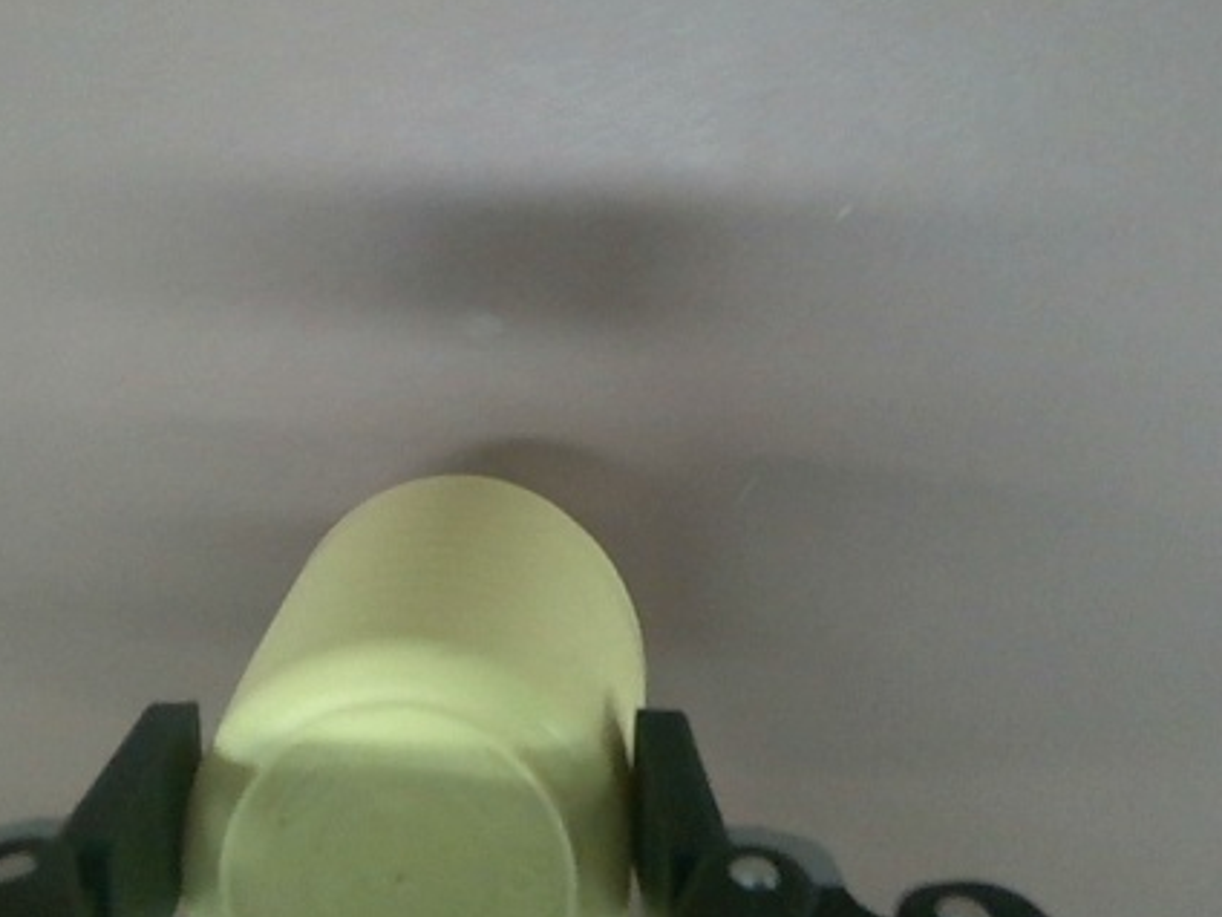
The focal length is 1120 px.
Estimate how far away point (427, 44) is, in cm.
26.4
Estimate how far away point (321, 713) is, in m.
0.131
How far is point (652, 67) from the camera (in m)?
0.260
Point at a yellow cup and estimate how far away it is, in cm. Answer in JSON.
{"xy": [410, 840], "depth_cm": 13.0}
